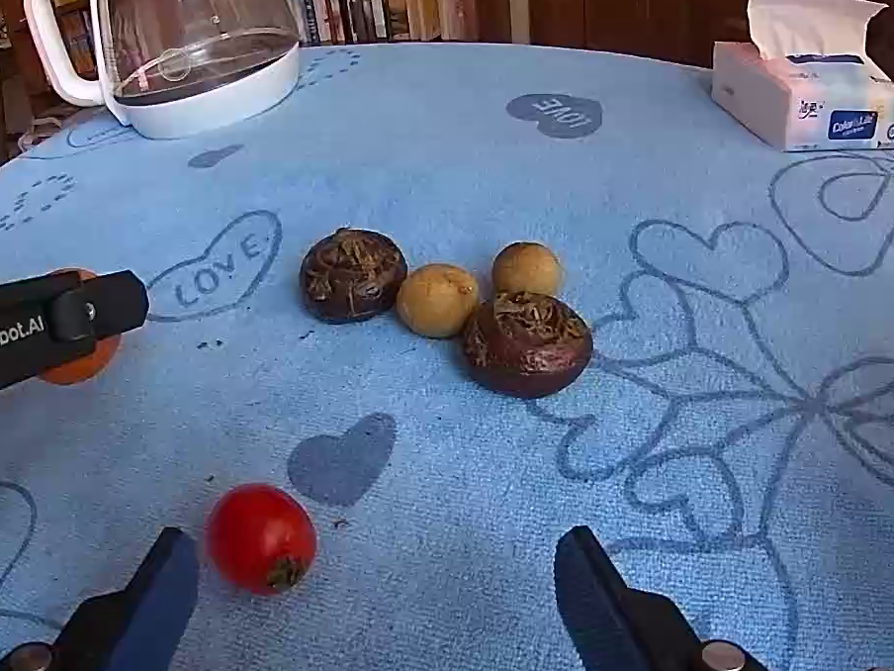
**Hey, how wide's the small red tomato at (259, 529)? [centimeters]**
The small red tomato at (259, 529): about 2.8 centimeters.

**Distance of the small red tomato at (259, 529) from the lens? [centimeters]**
14.4 centimeters or so.

